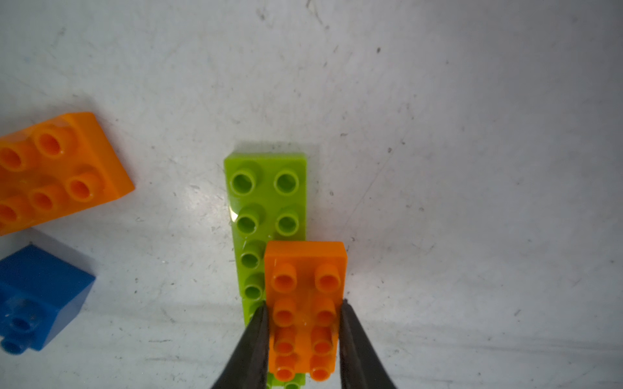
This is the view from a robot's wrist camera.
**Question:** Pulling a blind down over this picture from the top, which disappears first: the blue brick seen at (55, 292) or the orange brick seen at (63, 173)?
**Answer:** The orange brick.

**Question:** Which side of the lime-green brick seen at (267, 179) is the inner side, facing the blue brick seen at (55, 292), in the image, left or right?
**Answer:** Left.

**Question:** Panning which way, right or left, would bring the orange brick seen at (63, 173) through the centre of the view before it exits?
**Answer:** Left.

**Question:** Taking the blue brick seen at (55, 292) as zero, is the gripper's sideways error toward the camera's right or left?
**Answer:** Right.

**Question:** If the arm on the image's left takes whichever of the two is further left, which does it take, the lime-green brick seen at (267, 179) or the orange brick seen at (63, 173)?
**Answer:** The orange brick.

